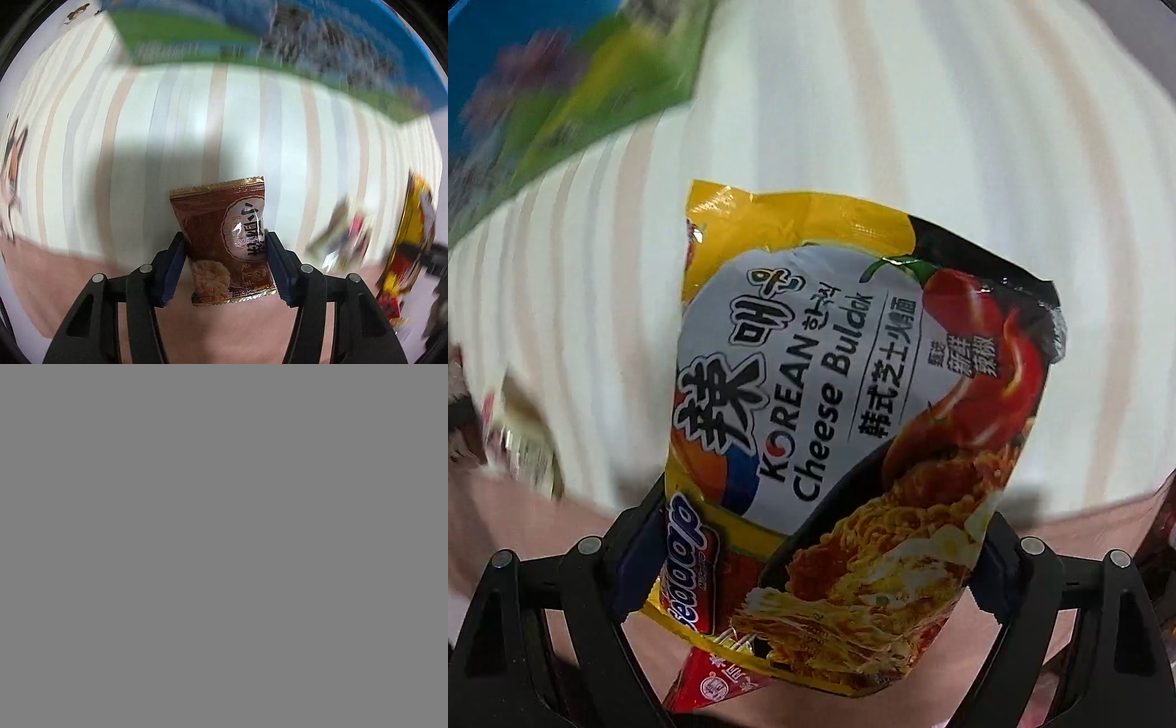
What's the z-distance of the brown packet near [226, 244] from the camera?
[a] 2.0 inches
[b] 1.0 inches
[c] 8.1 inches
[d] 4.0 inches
d
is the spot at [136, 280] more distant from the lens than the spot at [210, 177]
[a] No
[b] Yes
a
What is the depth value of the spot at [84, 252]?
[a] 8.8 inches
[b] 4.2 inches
b
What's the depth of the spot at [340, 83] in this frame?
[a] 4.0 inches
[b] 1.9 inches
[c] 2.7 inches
a
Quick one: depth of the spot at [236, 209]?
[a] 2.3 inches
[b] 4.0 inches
b
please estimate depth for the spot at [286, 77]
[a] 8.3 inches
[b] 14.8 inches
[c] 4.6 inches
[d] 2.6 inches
c
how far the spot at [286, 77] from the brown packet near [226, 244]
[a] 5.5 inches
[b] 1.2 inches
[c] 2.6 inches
a
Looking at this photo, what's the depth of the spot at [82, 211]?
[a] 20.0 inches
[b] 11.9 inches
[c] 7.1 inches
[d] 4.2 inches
d
